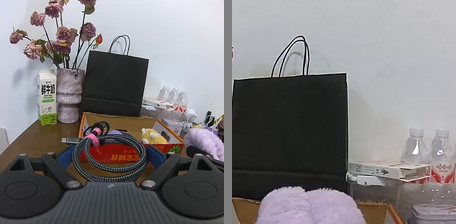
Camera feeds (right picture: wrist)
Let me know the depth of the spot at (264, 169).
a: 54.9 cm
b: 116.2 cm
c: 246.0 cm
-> a
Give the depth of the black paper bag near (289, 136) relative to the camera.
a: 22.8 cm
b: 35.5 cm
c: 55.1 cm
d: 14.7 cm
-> c
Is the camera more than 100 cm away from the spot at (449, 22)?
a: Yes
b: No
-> b
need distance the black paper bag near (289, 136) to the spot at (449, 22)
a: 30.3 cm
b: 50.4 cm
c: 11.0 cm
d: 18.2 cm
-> b
